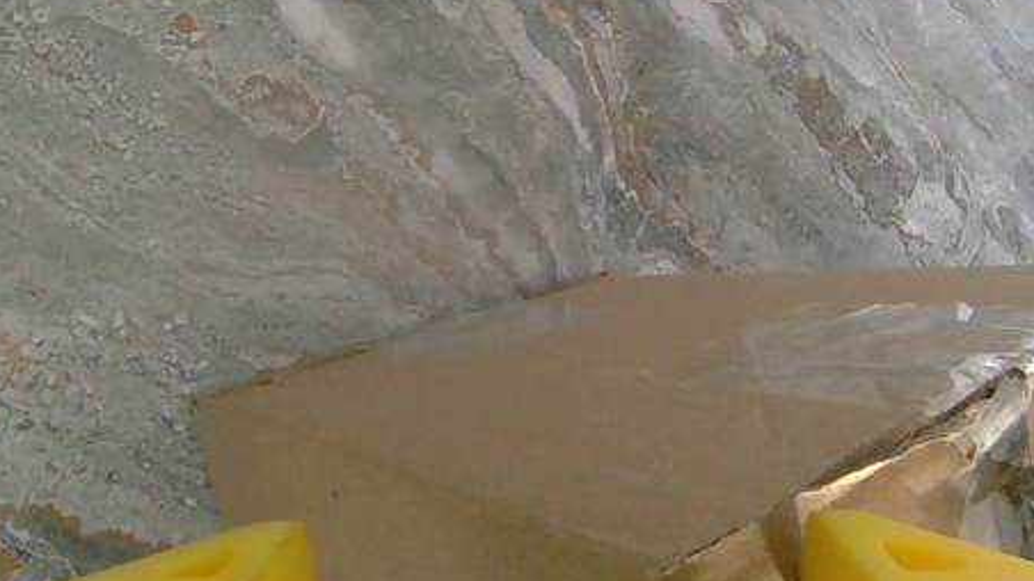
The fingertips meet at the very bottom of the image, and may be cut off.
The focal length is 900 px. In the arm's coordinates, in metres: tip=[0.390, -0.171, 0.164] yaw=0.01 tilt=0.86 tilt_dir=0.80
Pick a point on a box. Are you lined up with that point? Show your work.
Box: pixel (570, 433)
Going straight down, the gripper lands at: (550, 565)
Error right in the picture ≈ 0.023 m
Error up in the picture ≈ 0.011 m
Picture right, in the arm's axes = (cos(yaw), sin(yaw)) = (cos(0.01), sin(0.01)) = (1.000, 0.010)
Picture up, in the arm's axes = (-sin(yaw), cos(yaw)) = (-0.010, 1.000)
Move = error right × picture right + error up × picture up = 0.023 × (1.000, 0.010) + 0.011 × (-0.010, 1.000) = (0.023, 0.011) m
New position = tip + move = (0.390, -0.171) + (0.023, 0.011) = (0.413, -0.160) m
Length of the move = √(0.023² + 0.011²) = 0.025 m
Lined up (within 0.02 m)? 0.025 ≥ 0.02, so no
